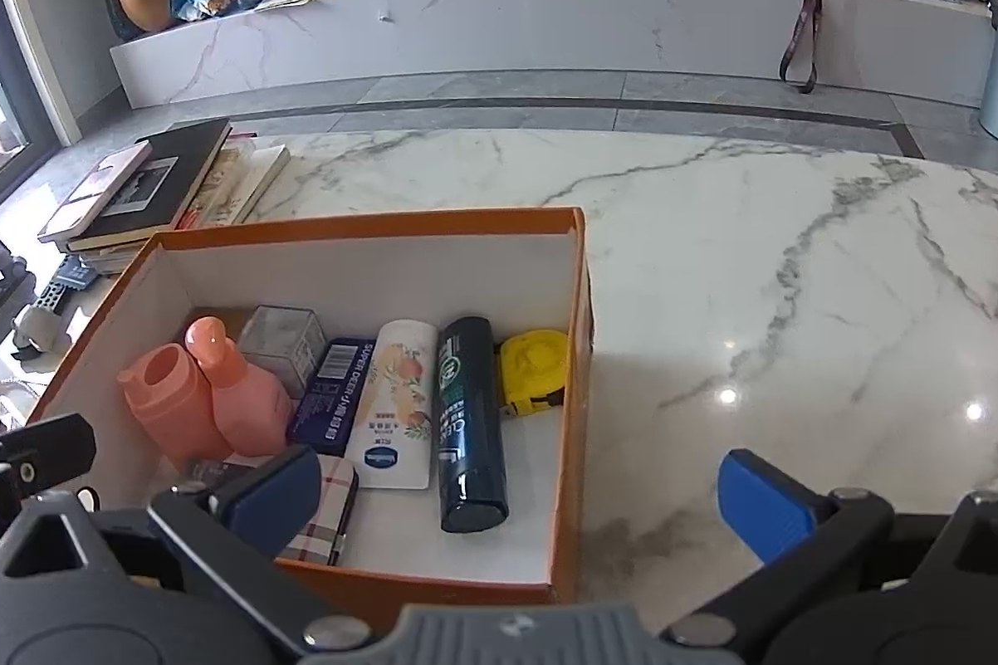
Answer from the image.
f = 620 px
Pretend the robot grabs the yellow tape measure at (533,369) and brings it to the orange box at (367,226). Does the gripper carry it left or right in the frame? left
I need to know whether the dark green bottle at (468,419) is narrow enough for fingers that open to 2 centimetres. Is it? True or false? false
Imagine sliding the orange box at (367,226) to where the dark green bottle at (468,419) is: how far left/right, up/down and forward/back does it go, by the camera's axes? I need it in centimetres. A rough figure will do. right by 6; down by 11; back by 1
To bring the yellow tape measure at (533,369) over to the orange box at (367,226), does the robot need to move it down or up in the image? up
